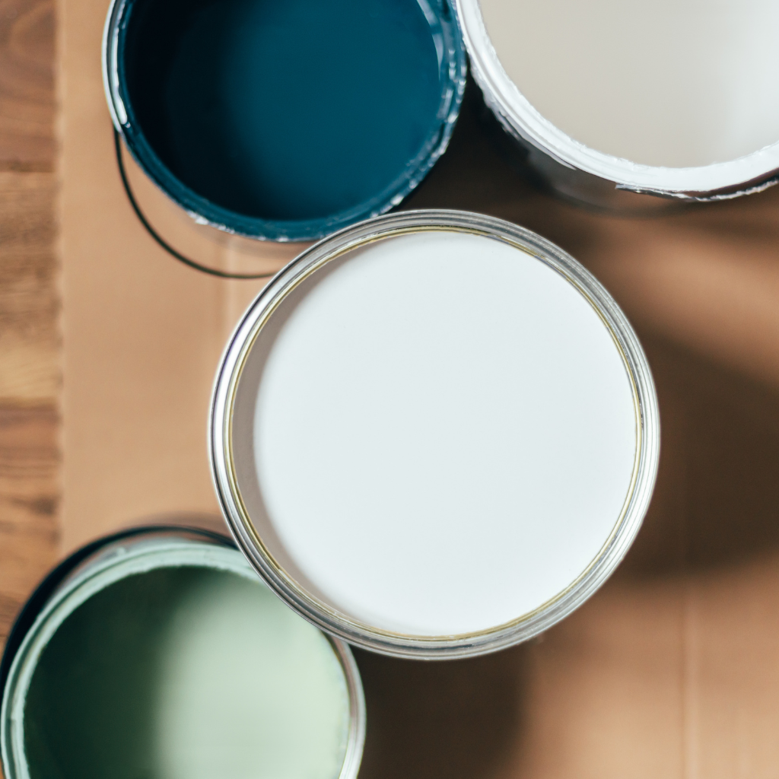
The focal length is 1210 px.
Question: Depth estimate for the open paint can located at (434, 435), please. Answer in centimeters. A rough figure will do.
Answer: 45 centimetres

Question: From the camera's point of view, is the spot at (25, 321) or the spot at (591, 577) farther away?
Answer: the spot at (25, 321)

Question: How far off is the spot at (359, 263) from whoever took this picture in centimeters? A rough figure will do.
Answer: 44 centimetres

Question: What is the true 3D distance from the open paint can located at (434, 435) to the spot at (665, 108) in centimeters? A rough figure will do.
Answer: 17 centimetres

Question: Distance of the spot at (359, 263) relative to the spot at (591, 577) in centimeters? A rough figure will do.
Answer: 14 centimetres

